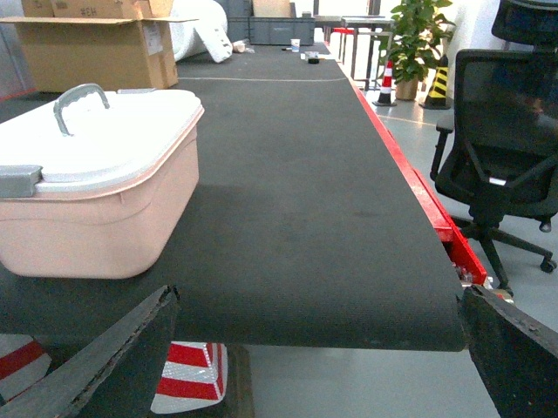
Distance from the jaw tips to the lid seen at (x=107, y=132) along the approach axis? In centimetres, please.
34.2 cm
With respect to the gripper, is the lid seen at (x=107, y=132) located on the left or on the right?
Left
